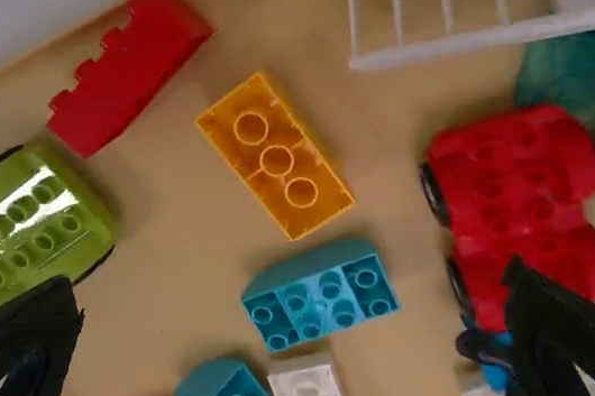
Which direction and how far sideways to align the fingertips with the green car?
1: 0.12 m right 2: 0.12 m left
2
quick check: the white ladder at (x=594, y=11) left or right of the tool tip
1: right 2: left
1
Forward gap along the approach axis between gripper tips and the green car?
1: 0.25 m 2: 0.08 m 3: 0.14 m
2
Up or down in the image to point at the white ladder?
1: down 2: up
2
Distance from the jaw tips to the white ladder along the approach axis?
1: 0.06 m 2: 0.11 m
1
